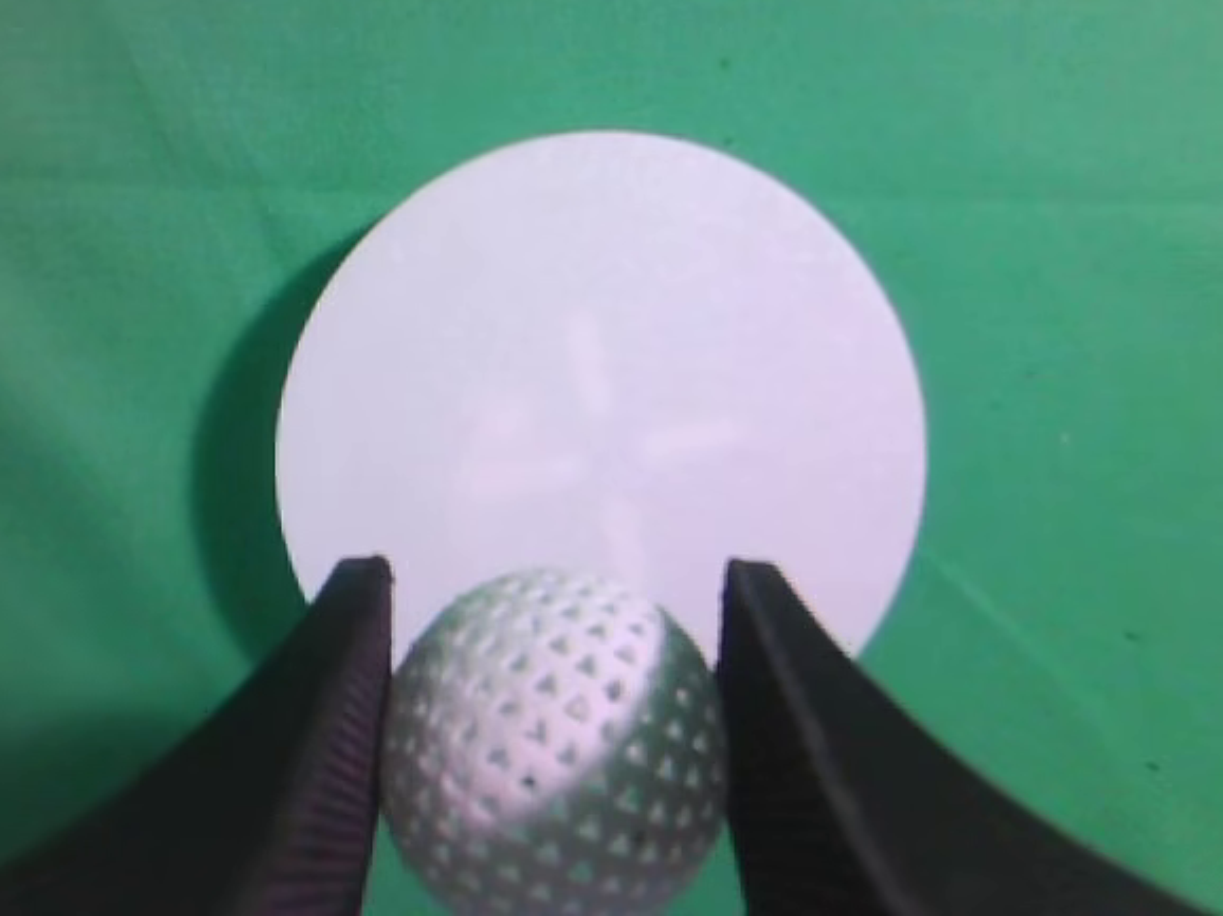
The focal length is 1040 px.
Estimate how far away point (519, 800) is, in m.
0.095
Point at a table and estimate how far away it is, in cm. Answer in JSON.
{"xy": [41, 155], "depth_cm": 20.2}
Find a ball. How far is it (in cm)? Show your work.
Location: (551, 758)
Edges: (386, 741), (722, 741)
Span in pixels = 722 - 386 = 336 px
True span ~ 3.3 cm
Distance = focal length * true span / span in pixels = 1040 * 3.3 / 336 = 10.2 cm
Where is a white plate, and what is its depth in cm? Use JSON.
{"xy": [599, 345], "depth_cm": 18.9}
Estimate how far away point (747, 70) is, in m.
0.195
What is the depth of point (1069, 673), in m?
0.191
